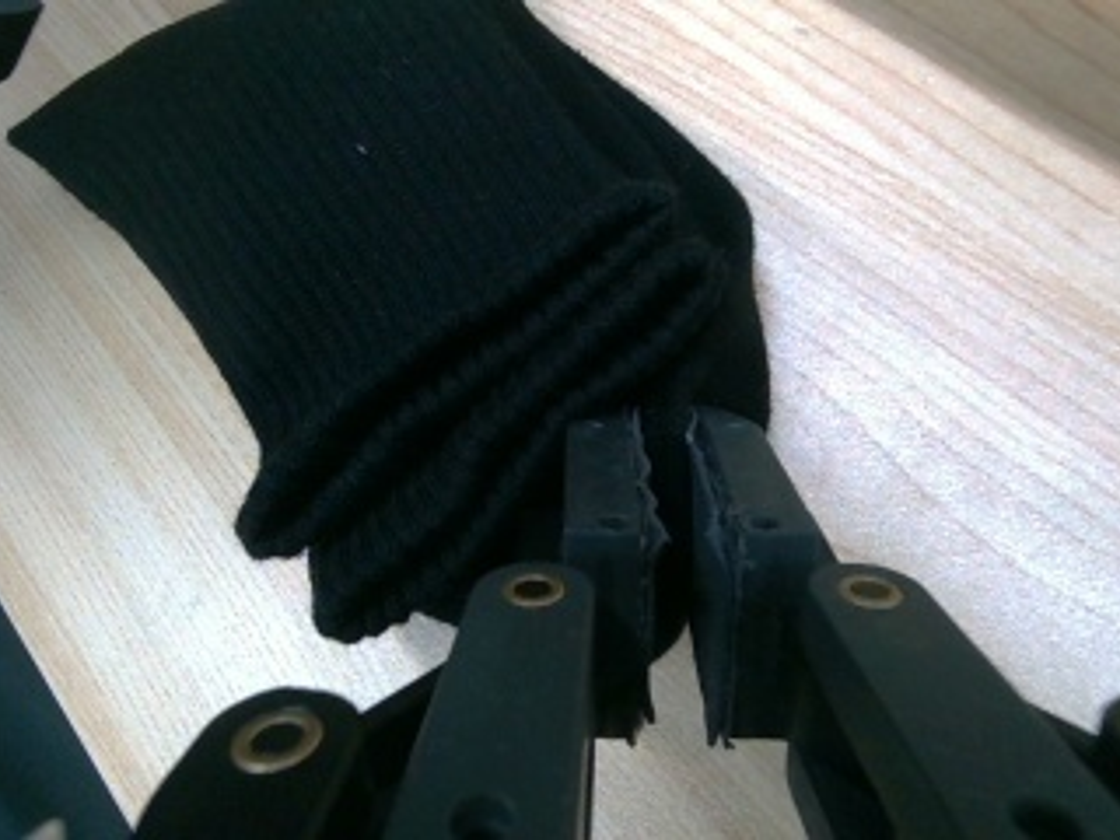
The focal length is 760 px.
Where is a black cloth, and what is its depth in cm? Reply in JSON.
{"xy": [442, 243], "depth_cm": 11.7}
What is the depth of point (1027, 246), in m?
0.12
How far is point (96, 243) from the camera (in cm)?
17.3
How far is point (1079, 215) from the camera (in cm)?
11.6
